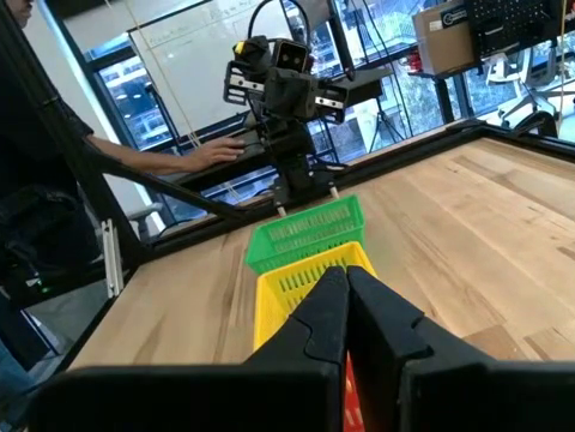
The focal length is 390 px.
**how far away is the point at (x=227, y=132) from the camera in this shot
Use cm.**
about 330.5 cm

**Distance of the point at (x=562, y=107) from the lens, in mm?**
about 2976 mm

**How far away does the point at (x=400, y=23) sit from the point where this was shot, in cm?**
about 334.3 cm

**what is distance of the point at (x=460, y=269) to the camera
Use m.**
about 0.392 m

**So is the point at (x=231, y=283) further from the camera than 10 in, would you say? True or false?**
true

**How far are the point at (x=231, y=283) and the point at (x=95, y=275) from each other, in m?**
about 0.389 m

